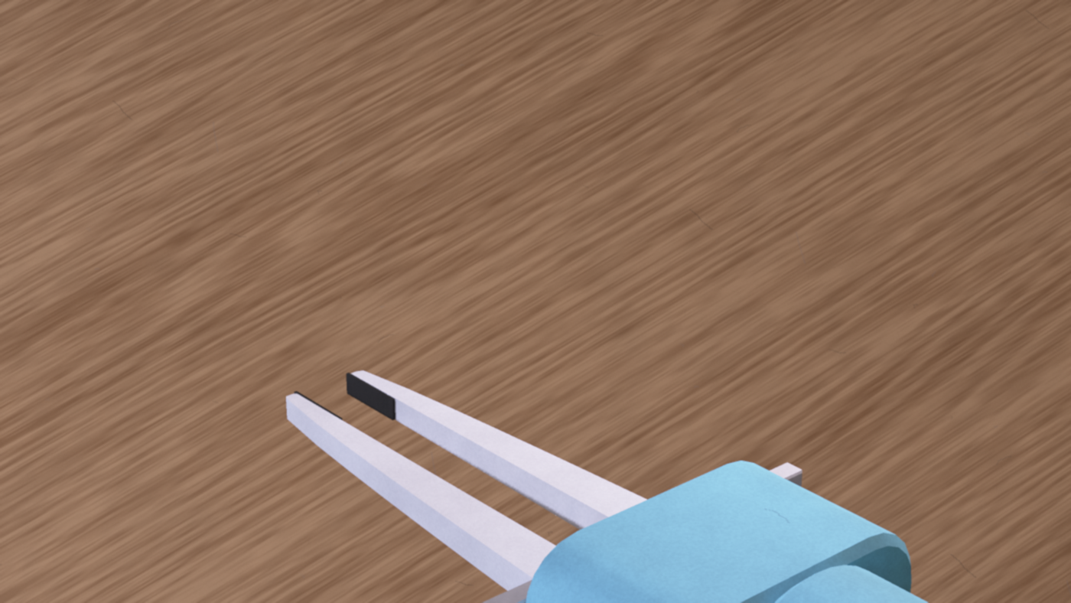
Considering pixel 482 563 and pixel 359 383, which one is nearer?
pixel 482 563

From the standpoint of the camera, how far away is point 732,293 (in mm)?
1694

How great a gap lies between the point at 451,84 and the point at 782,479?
1330 mm

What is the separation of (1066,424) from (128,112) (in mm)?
838

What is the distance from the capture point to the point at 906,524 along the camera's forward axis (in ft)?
5.287

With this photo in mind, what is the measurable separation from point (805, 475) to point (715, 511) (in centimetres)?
118.8

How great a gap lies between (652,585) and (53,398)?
1301 millimetres

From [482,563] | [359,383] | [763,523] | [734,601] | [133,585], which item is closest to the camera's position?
[734,601]

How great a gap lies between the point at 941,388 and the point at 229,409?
582 millimetres

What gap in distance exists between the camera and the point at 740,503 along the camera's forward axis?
461 millimetres

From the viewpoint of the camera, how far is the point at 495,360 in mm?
1671

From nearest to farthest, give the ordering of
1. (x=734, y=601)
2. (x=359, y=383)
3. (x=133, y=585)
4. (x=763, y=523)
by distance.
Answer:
(x=734, y=601)
(x=763, y=523)
(x=359, y=383)
(x=133, y=585)

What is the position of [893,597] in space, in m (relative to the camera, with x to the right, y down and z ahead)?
(0.074, 0.061, 0.422)

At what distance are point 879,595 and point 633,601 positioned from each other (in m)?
0.051

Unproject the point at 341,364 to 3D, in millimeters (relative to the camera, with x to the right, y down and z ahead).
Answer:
(-160, 52, 1671)

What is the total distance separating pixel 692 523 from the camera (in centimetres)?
45.3

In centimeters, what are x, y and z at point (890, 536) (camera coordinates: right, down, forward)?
(7.9, 5.2, 45.2)

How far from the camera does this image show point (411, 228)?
5.647 ft

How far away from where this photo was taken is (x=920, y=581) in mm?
1593

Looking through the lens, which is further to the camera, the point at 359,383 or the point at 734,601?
the point at 359,383

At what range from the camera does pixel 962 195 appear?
1.730 meters

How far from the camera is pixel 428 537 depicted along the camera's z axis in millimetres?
1611

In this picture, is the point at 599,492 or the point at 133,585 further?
the point at 133,585
